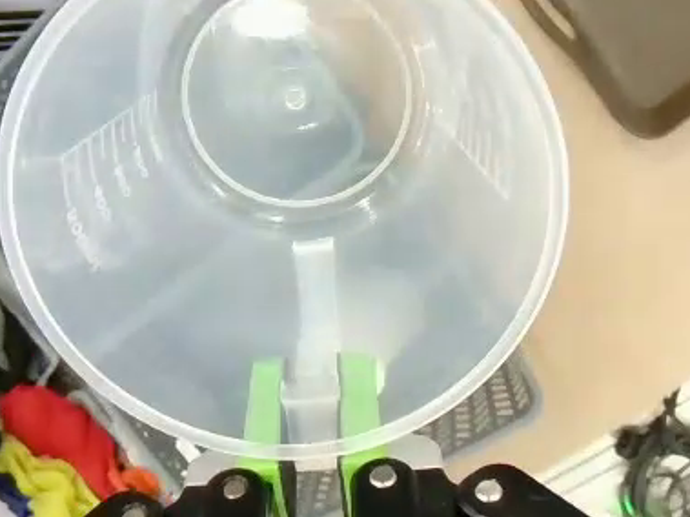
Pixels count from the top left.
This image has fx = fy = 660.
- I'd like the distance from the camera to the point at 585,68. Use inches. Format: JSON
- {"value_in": 19}
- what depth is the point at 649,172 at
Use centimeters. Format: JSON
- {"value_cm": 52}
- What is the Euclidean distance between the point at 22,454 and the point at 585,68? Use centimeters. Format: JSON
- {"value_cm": 164}
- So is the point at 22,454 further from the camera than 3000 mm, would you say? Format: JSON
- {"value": false}
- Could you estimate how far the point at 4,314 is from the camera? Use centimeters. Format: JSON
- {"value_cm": 155}
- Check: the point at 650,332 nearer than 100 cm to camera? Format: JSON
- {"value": true}
